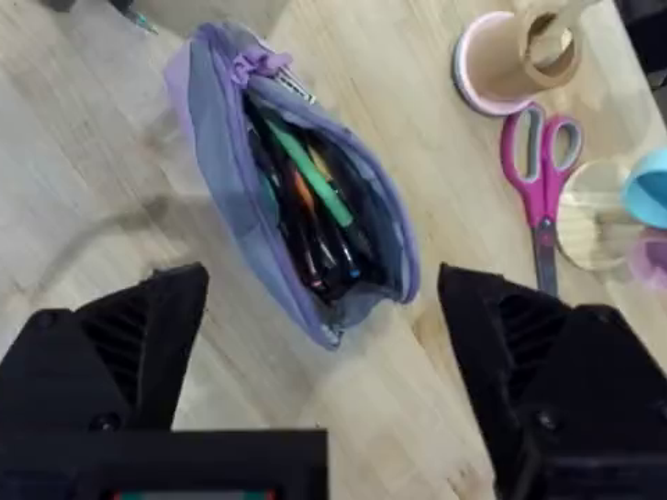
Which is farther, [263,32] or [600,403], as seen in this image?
[263,32]

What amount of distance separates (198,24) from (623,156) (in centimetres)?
38.8

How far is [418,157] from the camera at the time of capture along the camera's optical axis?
16.13 inches

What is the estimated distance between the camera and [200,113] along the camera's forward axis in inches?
11.57

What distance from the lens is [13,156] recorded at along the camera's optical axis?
0.322 meters

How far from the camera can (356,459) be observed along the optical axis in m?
0.423

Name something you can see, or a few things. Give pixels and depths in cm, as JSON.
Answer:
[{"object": "pink-rimmed tape roll", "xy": [512, 60], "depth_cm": 35.5}, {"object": "green pen", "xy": [311, 171], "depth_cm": 33.5}, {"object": "bag", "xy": [234, 182], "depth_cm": 27.7}]

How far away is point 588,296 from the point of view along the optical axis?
0.478m

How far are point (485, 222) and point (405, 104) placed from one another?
122mm

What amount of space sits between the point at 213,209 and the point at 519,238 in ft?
0.861

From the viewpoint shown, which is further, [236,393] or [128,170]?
[236,393]

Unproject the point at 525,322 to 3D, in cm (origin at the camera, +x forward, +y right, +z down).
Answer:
(14.6, 5.4, 2.1)

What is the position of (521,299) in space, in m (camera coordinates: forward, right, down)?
(0.153, 0.056, 0.015)

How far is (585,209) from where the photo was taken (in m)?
0.457

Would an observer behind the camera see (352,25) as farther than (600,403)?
Yes

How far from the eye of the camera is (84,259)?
1.122ft

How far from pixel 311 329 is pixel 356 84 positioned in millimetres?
193

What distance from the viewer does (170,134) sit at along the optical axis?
350 millimetres
